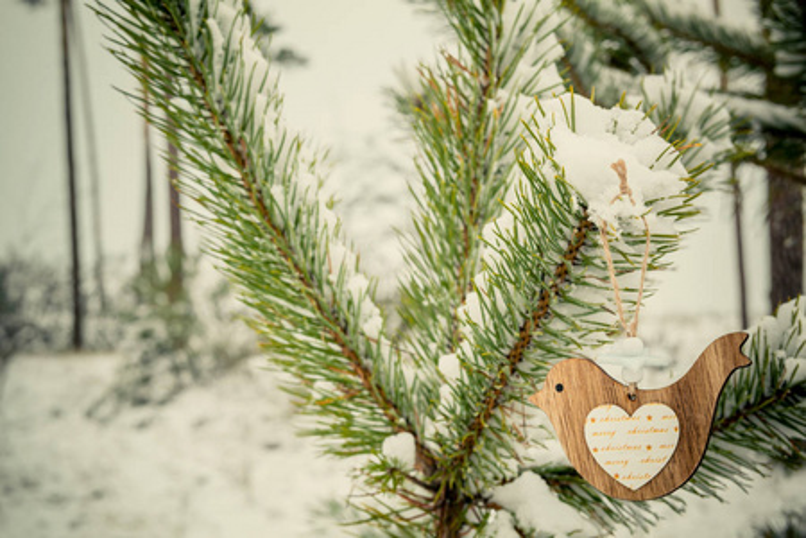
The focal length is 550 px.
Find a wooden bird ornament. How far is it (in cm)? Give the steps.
Location: (638, 422)
Endpoints: (559, 440), (749, 363)
Apparent span = sqrt((749 - 559)^2 + (440 - 363)^2) = 205 px
Actual span: about 9.1 cm
Distance from the camera = focal length * actual span / apparent span = 550 * 9.1 / 205 = 24.4 cm
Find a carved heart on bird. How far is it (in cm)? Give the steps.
Location: (633, 442)
Endpoints: (586, 440), (679, 436)
Apparent span = sqrt((679 - 586)^2 + (440 - 436)^2) = 93 px
Actual span: about 4.1 cm
Distance from the camera = focal length * actual span / apparent span = 550 * 4.1 / 93 = 24.2 cm
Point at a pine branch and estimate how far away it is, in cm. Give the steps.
Location: (522, 345)
Endpoints: (455, 465), (588, 219)
Apparent span = sqrt((588 - 455)^2 + (465 - 219)^2) = 280 px
Actual span: about 13.3 cm
Distance from the camera = focal length * actual span / apparent span = 550 * 13.3 / 280 = 26.1 cm
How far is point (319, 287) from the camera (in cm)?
29.2
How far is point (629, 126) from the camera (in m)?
0.215
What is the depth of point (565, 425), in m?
0.248
